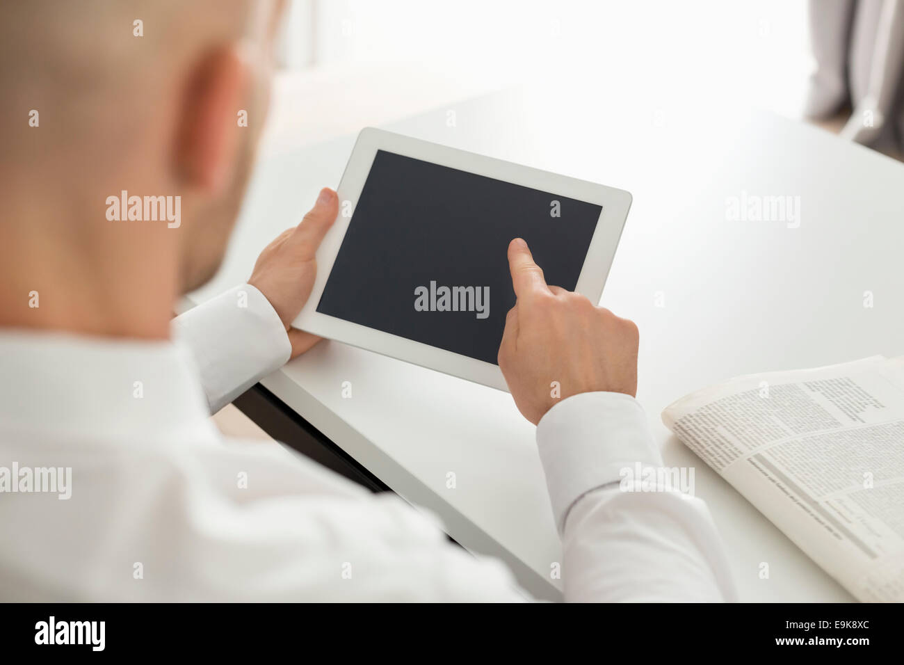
In this image, is the digital tablet at pixel (450, 250) narrower than 100 millimetres? Reply YES or NO.
=> NO
So how far away from us is the digital tablet at pixel (450, 250) in this picture in millimetres?
=> The digital tablet at pixel (450, 250) is at a depth of 1109 millimetres.
